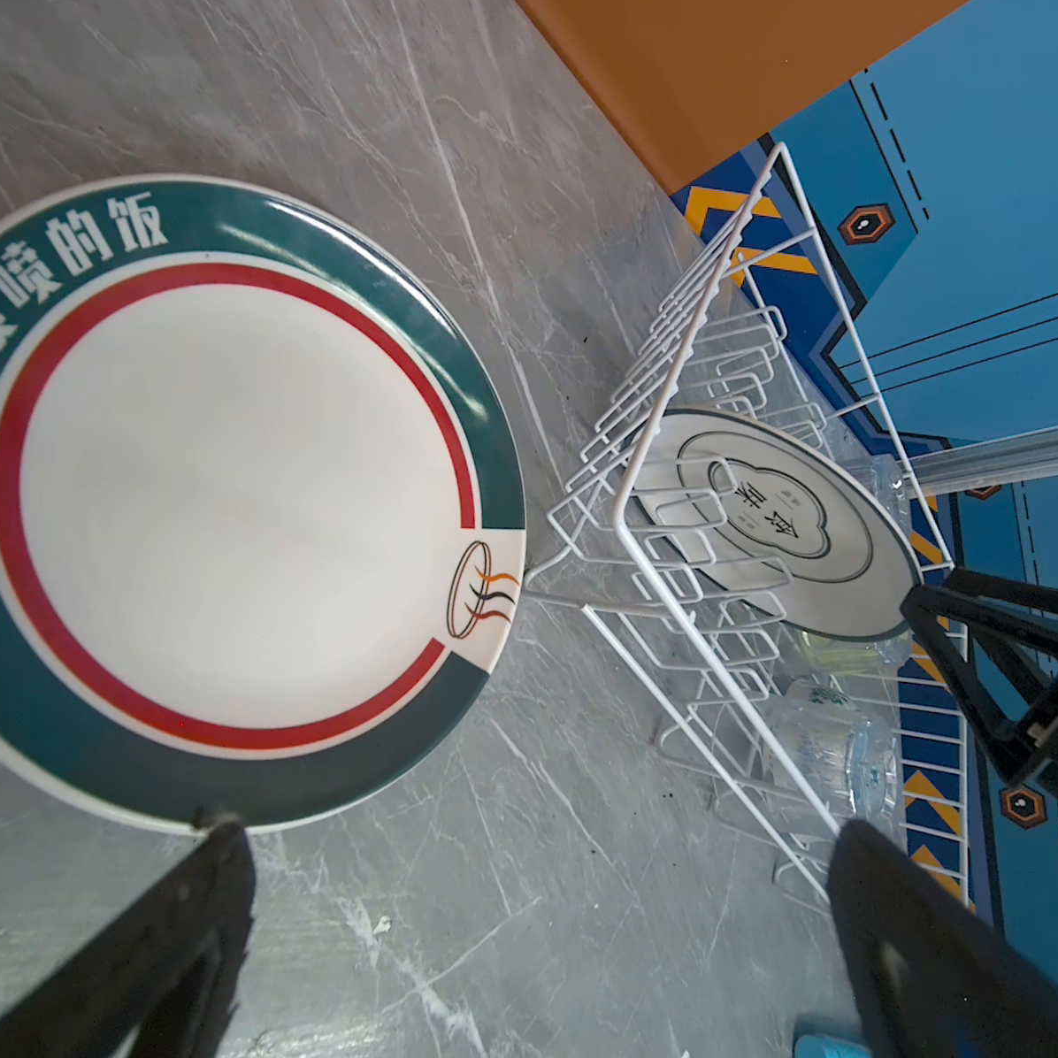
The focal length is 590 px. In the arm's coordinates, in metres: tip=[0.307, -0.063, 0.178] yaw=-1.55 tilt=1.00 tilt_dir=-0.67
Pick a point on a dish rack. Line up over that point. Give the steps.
Dish rack: at (688, 624)
Spot straight below the gripper: (239, 773)
Offset right in the image ~ 0.135 m
Offset up in the image ~ 0.043 m
Image right, in the arm's axes = (cos(yaw), sin(yaw)) = (cos(-1.55), sin(-1.55)) = (0.021, -1.000)
Image up, in the arm's axes = (-sin(yaw), cos(yaw)) = (1.000, 0.021)
Move = offset right * image right + offset up * image up = 0.135 * (0.021, -1.000) + 0.043 * (1.000, 0.021) = (0.046, -0.134) m
New position = tip + move = (0.307, -0.063) + (0.046, -0.134) = (0.353, -0.197) m
Length of the move = sqrt(0.046**2 + (-0.134)**2) = 0.142 m
Already lined up (within 0.02 m)? 0.142 >= 0.02, so no
